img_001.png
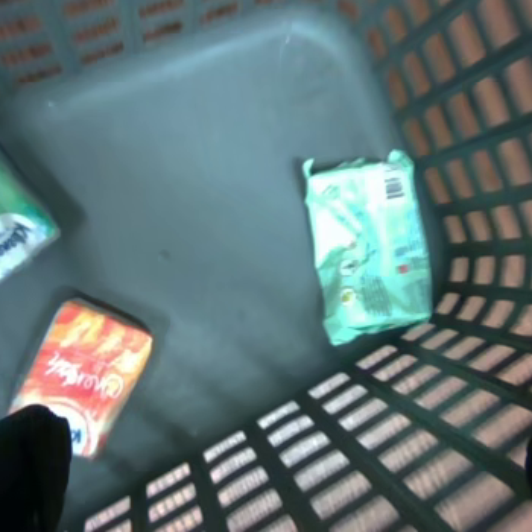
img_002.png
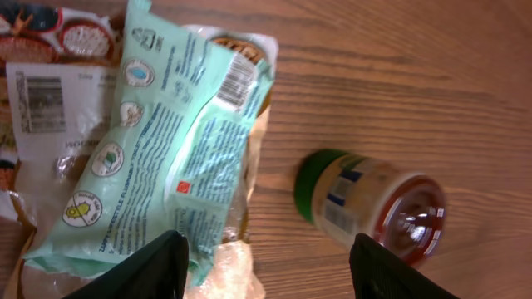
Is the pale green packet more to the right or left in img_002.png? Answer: left
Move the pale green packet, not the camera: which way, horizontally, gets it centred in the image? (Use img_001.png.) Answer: left
